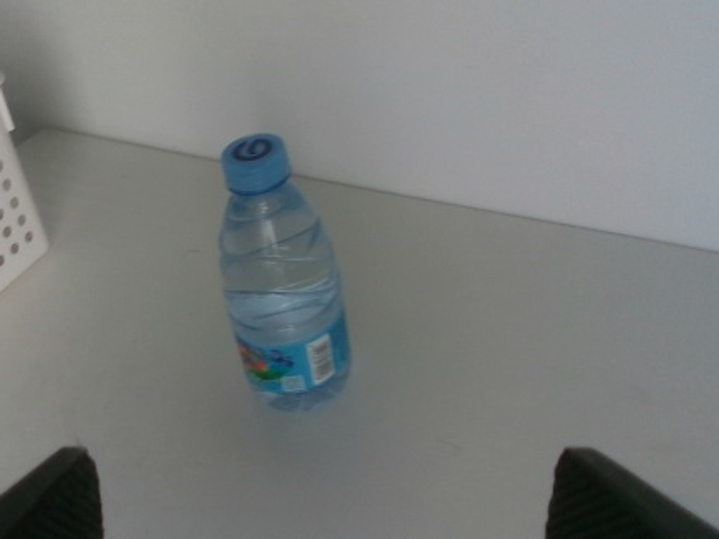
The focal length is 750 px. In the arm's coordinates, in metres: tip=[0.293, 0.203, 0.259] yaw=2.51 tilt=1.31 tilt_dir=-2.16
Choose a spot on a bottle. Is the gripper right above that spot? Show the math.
Bottle: pixel (285, 284)
Going straight down, the gripper lands: below the picture
Gap right in the picture ≈ -0.028 m
Gap up in the picture ≈ 0.240 m
Picture right, in the arm's axes = (cos(yaw), sin(yaw)) = (cos(2.51), sin(2.51)) = (-0.807, 0.590)
Picture up, in the arm's axes = (-sin(yaw), cos(yaw)) = (-0.590, -0.807)
Move = gap right × picture right + gap up × picture up = -0.028 × (-0.807, 0.590) + 0.240 × (-0.590, -0.807) = (-0.119, -0.210) m
Target = tip + move = (0.293, 0.203) + (-0.119, -0.210) = (0.174, -0.007) m
Length of the move = √((-0.119)² + (-0.210)²) = 0.241 m
Lined up (within 0.02 m)? 0.241 ≥ 0.02, so no
